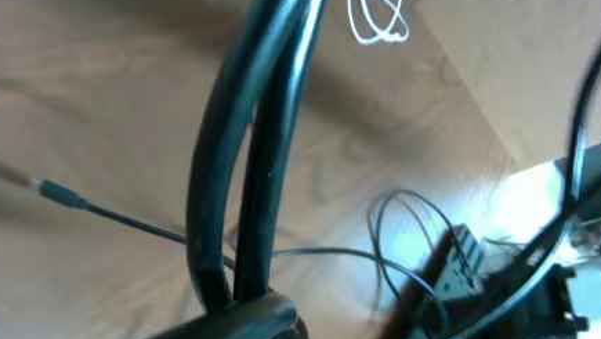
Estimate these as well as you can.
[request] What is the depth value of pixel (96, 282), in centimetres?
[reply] Maybe 31 centimetres.
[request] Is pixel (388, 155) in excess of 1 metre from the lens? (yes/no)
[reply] no
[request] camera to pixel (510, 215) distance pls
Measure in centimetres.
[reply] The depth is 87 centimetres.
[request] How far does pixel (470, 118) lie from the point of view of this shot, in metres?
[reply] It's roughly 0.91 metres from the lens.
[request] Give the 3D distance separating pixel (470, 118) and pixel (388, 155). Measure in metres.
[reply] Roughly 0.34 metres in a straight line.
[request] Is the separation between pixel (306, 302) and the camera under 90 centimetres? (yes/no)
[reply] yes
